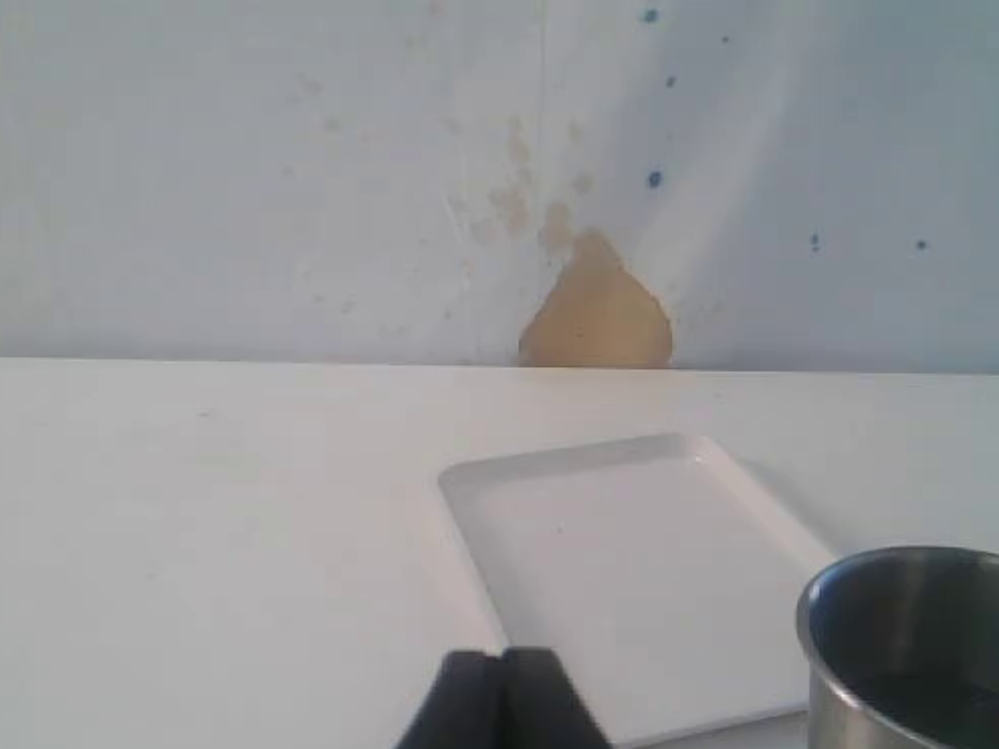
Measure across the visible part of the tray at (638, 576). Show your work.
Actual size: about 17.3 cm
Opposite edges: (498, 617), (819, 545)
Size in pixels = sqrt((819 - 498)^2 + (617 - 545)^2) = 329 px
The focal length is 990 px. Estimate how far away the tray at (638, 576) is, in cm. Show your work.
Distance = focal length * actual size / size in pixels = 990 * 17.3 / 329 = 52.1 cm
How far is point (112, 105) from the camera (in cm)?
70.0
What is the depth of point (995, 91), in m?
0.671
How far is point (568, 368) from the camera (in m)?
0.771
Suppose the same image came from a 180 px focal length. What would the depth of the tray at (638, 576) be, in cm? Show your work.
Distance = focal length * actual size / size in pixels = 180 * 17.3 / 329 = 9.5 cm
